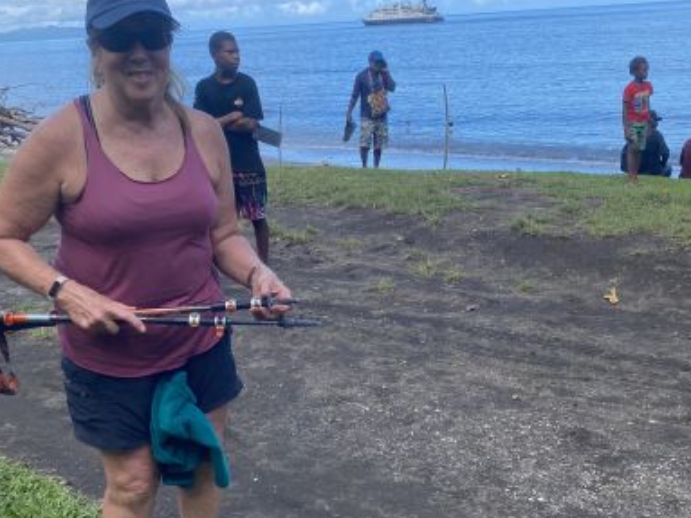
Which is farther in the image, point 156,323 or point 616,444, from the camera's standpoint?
point 616,444

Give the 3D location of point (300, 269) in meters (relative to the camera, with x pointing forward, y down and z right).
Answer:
(8.43, 0.09, -0.39)

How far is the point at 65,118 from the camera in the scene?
286 centimetres

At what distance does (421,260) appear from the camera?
8.40 metres

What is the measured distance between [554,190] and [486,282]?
11.3ft

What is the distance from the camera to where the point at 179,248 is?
9.68 ft

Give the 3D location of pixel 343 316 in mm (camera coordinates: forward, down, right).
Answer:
(6968, 412, -13)

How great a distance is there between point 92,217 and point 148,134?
327 millimetres

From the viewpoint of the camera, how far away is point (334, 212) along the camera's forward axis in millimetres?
10589

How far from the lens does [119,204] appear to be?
9.19ft

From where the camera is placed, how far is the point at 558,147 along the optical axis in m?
30.8

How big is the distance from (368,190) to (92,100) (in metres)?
8.29

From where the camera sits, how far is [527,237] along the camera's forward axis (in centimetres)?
871

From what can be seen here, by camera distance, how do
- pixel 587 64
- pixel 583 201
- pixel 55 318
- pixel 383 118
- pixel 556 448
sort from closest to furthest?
1. pixel 55 318
2. pixel 556 448
3. pixel 583 201
4. pixel 383 118
5. pixel 587 64

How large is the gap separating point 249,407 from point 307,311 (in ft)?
6.02

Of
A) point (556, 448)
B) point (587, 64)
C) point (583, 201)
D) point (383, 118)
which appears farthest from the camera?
point (587, 64)

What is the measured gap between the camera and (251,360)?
6.14 m

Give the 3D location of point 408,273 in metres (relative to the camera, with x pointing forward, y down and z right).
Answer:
(8.06, 0.12, 0.52)

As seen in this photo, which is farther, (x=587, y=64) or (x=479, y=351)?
(x=587, y=64)

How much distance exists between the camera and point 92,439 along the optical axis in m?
2.96

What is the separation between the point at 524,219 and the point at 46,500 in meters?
6.05

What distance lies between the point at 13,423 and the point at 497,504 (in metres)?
2.66

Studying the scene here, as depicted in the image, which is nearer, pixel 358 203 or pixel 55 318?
pixel 55 318
